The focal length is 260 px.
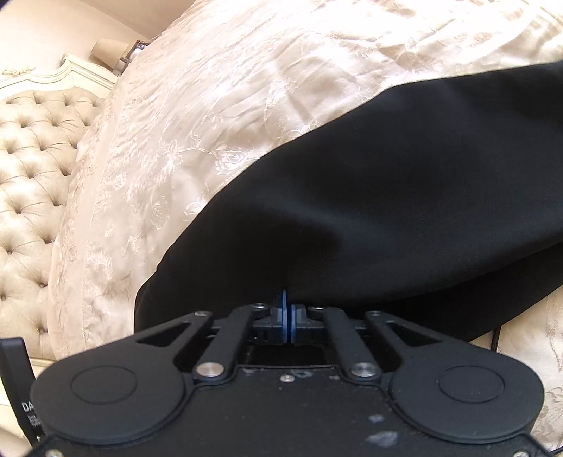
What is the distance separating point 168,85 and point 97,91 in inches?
43.24

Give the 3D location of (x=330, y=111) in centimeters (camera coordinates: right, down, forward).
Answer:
(4.1, -11.6, 24.0)

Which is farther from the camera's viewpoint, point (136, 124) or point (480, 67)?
point (136, 124)

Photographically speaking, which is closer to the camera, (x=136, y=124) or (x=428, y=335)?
(x=428, y=335)

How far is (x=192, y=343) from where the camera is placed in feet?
0.230

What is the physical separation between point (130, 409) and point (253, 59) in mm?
441

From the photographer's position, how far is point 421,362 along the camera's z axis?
2.11 inches

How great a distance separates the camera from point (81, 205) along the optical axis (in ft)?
1.894

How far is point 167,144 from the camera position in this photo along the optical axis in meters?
0.442

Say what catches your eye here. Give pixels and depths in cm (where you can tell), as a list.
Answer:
- lamp (108,49): 119.6 cm
- tufted cream headboard (31,183)
- pants (387,196)

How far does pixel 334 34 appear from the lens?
264 mm

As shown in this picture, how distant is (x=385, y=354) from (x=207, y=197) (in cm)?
28.8

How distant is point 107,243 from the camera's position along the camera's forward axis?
0.483 metres

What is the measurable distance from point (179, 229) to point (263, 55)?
0.949 ft

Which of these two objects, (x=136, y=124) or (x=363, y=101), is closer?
(x=363, y=101)

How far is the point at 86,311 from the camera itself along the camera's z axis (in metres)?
0.444

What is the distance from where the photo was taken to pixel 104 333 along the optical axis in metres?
0.409

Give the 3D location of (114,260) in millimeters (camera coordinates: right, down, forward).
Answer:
(-360, 66, 450)
